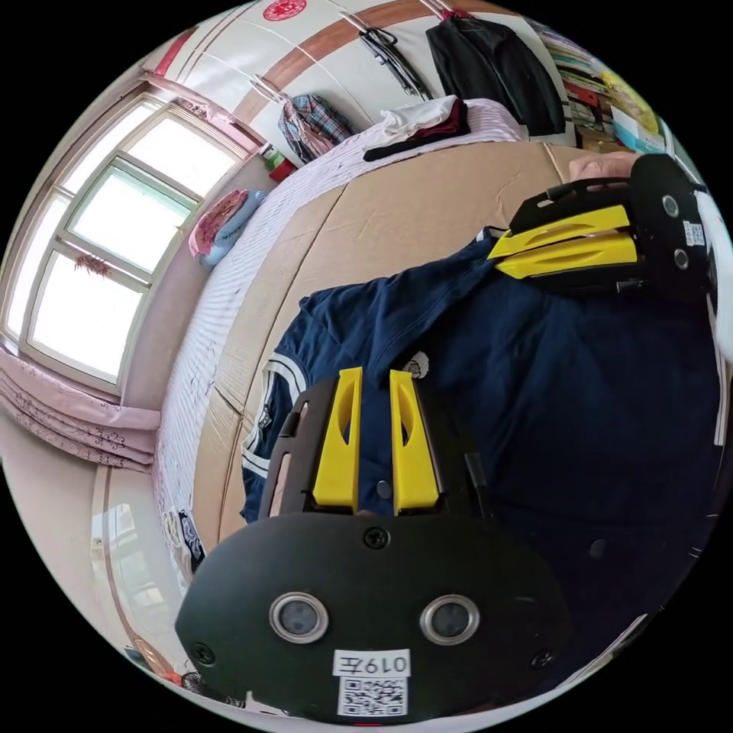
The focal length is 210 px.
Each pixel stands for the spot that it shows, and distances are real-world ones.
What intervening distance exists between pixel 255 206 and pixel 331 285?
83.96 inches

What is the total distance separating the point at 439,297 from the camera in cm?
26.1

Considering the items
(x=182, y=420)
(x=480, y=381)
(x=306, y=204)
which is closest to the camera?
(x=480, y=381)

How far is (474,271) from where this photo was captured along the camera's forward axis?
23.9 cm

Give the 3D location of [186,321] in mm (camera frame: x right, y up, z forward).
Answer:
(-2043, 550, 1811)

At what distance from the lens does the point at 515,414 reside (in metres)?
0.181

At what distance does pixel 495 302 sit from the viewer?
0.226 meters

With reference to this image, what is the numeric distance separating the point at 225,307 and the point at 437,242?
113.7 cm

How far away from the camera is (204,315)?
1.315 meters

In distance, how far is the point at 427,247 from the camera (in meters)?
0.321

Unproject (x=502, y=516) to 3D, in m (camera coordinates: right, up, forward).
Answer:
(0.128, -0.142, 0.156)

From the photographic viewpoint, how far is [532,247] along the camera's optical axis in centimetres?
15.6

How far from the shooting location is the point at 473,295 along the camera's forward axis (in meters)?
0.245

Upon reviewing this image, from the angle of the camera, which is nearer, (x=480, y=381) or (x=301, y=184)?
(x=480, y=381)

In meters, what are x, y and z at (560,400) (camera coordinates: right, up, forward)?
(0.186, -0.029, 0.160)

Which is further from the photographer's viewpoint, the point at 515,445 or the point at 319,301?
the point at 319,301

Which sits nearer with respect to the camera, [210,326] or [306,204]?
[306,204]

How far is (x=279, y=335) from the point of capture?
0.497 metres

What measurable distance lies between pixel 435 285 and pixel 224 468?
685 mm

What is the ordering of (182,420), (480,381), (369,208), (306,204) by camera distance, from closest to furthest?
(480,381) → (369,208) → (306,204) → (182,420)

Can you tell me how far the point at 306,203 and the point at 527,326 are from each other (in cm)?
99.2

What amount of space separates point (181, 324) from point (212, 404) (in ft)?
6.563

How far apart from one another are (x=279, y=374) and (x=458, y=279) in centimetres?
37.7
